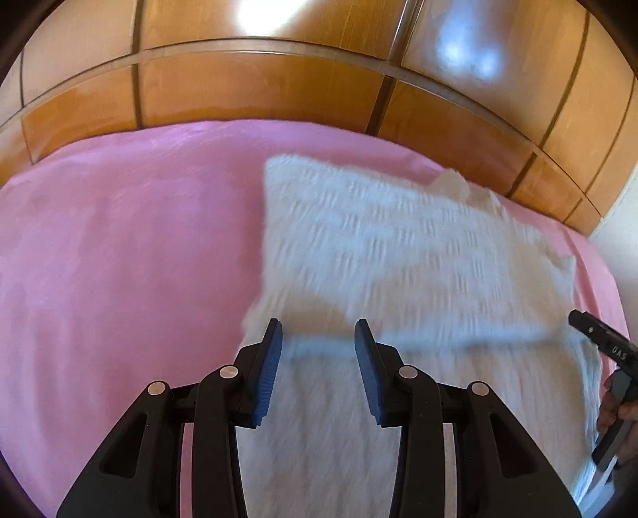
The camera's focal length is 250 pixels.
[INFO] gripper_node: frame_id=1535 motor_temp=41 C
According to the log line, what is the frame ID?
The frame ID is 1535.
Work out how far pixel (470, 258) is from the glossy wooden panelled wall located at (319, 80). Give it in inches.
12.6 inches
If I'm looking through this camera, how far away is pixel (372, 216) (inches)?
6.7 inches
The glossy wooden panelled wall located at (319, 80) and the pink bedspread located at (119, 247): which is further from the camera?
the glossy wooden panelled wall
In this picture, how far from the camera is the white knitted sweater located at (398, 255) (inches)?
6.2 inches
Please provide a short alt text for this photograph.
Black gripper jaws face a white textured fabric item lying on a pink cloth, with glossy brown panels behind.
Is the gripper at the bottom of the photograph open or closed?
The gripper is open, with a clear gap between its two jaws.
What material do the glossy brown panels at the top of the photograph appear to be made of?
The panels appear to be made of polished or varnished wood.
